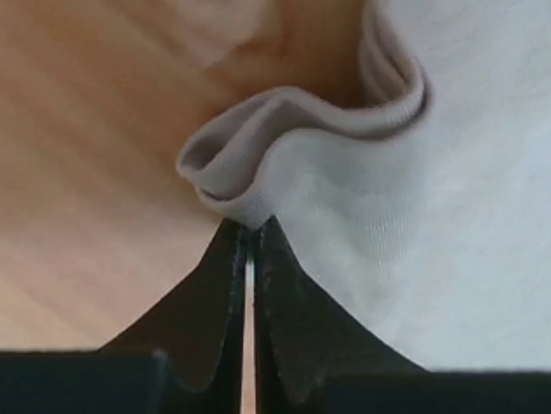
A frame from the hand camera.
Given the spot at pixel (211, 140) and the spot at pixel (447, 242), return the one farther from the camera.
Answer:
spot at pixel (447, 242)
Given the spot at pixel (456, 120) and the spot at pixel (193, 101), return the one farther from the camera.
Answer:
spot at pixel (456, 120)
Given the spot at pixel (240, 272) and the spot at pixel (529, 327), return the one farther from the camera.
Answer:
spot at pixel (529, 327)
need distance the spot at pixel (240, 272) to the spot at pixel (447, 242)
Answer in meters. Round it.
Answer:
0.09
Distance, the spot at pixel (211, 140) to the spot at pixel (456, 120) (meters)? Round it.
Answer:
0.06
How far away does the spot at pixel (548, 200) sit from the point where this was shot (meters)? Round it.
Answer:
0.19
